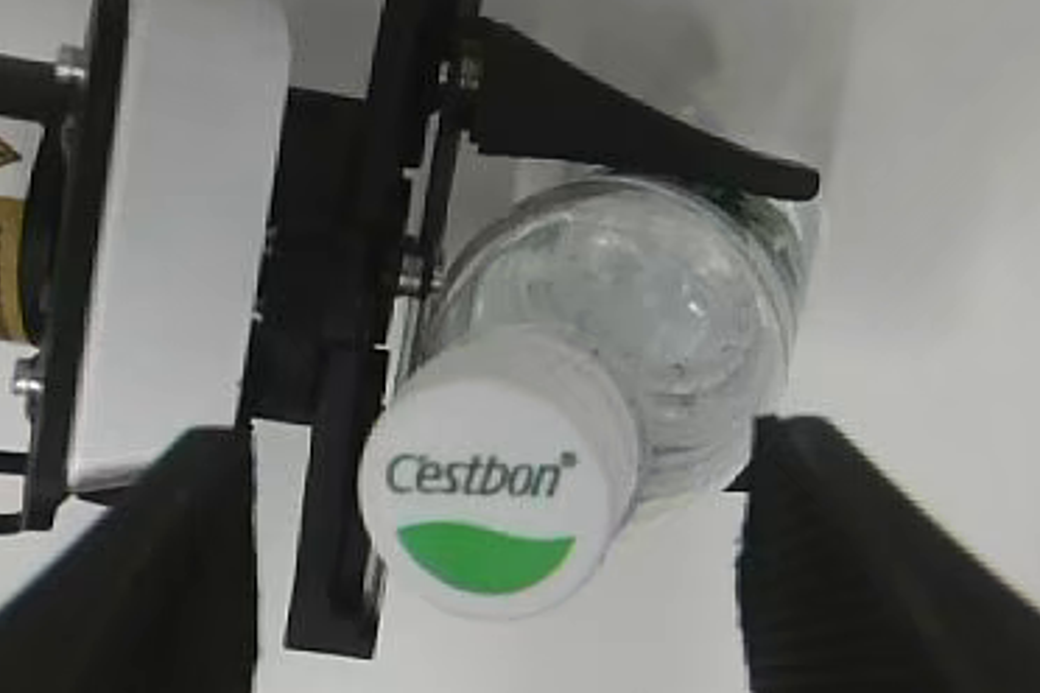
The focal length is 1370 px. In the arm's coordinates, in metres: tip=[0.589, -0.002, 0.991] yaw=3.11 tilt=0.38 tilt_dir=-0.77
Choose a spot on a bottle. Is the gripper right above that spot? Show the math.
Bottle: at (636, 300)
Going straight down, the gripper lands at: (617, 364)
Gap right in the image ~ -0.008 m
Gap up in the image ~ -0.004 m
Image right, in the arm's axes = (cos(yaw), sin(yaw)) = (cos(3.11), sin(3.11)) = (-1.000, 0.032)
Image up, in the arm's axes = (-sin(yaw), cos(yaw)) = (-0.032, -1.000)
Move = gap right * image right + gap up * image up = -0.008 * (-1.000, 0.032) + (-0.004) * (-0.032, -1.000) = (0.008, 0.004) m
New position = tip + move = (0.589, -0.002) + (0.008, 0.004) = (0.597, 0.002) m
Distance to move = sqrt(0.008**2 + 0.004**2) = 0.009 m
Lined up (within 0.02 m)? 0.009 < 0.02, so yes
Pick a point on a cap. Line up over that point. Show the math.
Cap: at (487, 509)
Going straight down, the gripper lands at: (617, 364)
Gap right in the image ~ -0.014 m
Gap up in the image ~ -0.015 m
Image right, in the arm's axes = (cos(yaw), sin(yaw)) = (cos(3.11), sin(3.11)) = (-1.000, 0.032)
Image up, in the arm's axes = (-sin(yaw), cos(yaw)) = (-0.032, -1.000)
Move = gap right * image right + gap up * image up = -0.014 * (-1.000, 0.032) + (-0.015) * (-0.032, -1.000) = (0.014, 0.015) m
New position = tip + move = (0.589, -0.002) + (0.014, 0.015) = (0.603, 0.013) m
Distance to move = sqrt(0.014**2 + 0.015**2) = 0.021 m
Already lined up (within 0.02 m)? 0.021 >= 0.02, so no
